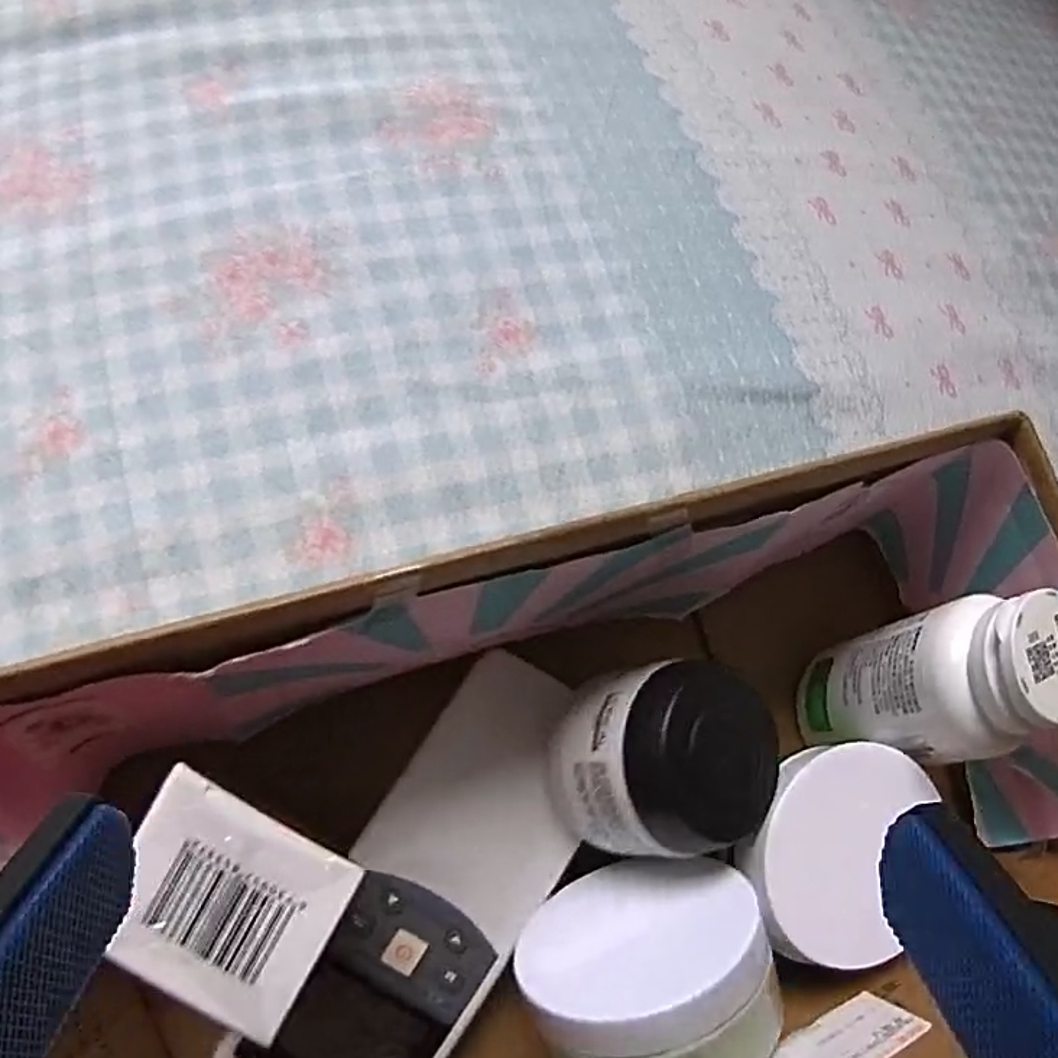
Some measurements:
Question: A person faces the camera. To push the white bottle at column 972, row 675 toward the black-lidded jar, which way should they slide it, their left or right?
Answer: Right

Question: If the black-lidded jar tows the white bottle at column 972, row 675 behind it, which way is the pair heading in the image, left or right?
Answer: Left

